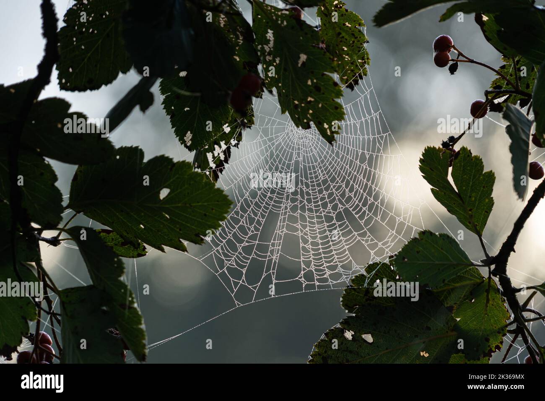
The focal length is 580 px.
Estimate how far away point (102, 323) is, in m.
0.218
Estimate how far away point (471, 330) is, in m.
0.276
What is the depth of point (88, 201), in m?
0.237
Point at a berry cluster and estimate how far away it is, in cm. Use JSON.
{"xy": [41, 353], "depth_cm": 30.0}
